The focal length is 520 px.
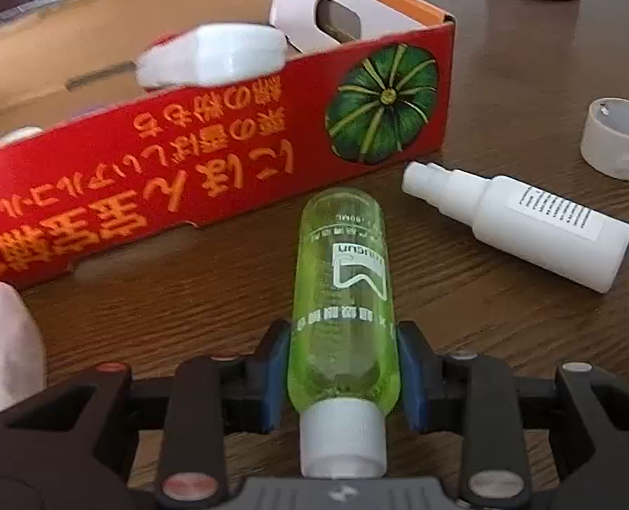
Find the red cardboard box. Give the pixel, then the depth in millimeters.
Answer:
(209, 159), 207 millimeters

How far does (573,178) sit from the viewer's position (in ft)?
0.78

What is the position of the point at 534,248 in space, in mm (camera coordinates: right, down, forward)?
(83, -1, 186)

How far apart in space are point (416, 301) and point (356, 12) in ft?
0.61

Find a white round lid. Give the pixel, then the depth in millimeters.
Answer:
[622,138], 220 millimeters

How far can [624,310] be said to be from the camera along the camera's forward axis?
176 mm

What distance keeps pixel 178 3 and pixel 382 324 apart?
0.33 m

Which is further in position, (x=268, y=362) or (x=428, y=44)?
(x=428, y=44)

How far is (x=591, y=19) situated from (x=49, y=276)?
0.49m

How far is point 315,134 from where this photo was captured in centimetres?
22.1

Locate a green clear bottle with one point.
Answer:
(343, 299)

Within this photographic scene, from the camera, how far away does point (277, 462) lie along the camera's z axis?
0.496ft

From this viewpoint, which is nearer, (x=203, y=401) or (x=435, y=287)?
(x=203, y=401)

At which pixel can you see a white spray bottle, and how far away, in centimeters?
(524, 222), 18.5 centimeters

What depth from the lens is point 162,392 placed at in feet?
0.32

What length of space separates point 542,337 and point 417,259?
2.34 inches

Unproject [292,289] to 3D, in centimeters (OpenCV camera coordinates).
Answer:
(-0.8, 1.3, 20.1)

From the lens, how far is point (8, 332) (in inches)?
5.98

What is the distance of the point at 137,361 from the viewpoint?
0.18 metres

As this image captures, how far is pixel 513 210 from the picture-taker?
0.19m

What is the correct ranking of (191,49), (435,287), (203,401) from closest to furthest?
1. (203,401)
2. (191,49)
3. (435,287)
